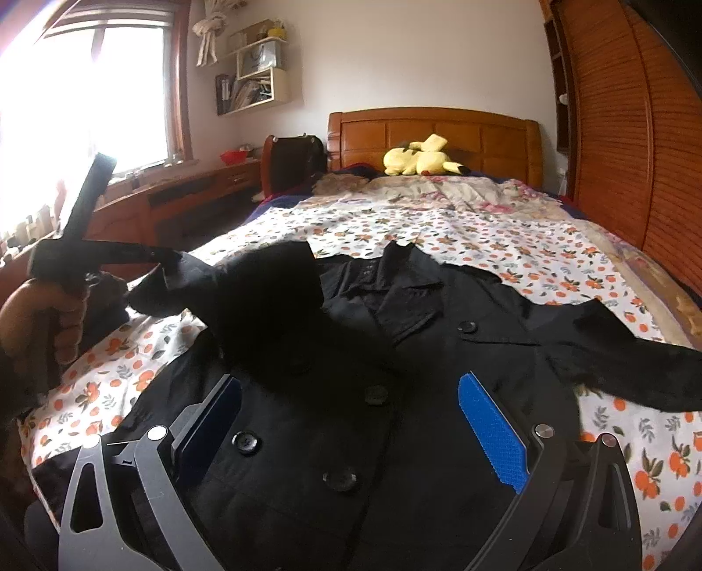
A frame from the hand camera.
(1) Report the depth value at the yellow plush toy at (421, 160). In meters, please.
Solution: 1.418 meters or so.
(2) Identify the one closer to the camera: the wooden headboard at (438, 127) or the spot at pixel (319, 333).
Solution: The spot at pixel (319, 333).
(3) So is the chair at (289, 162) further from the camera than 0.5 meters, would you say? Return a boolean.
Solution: true
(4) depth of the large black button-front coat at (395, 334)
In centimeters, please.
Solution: Maybe 34.3 centimeters.
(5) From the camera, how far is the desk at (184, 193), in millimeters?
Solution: Roughly 1192 millimeters from the viewpoint.
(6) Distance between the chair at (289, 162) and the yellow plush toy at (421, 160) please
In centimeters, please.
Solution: approx 76.4 centimeters
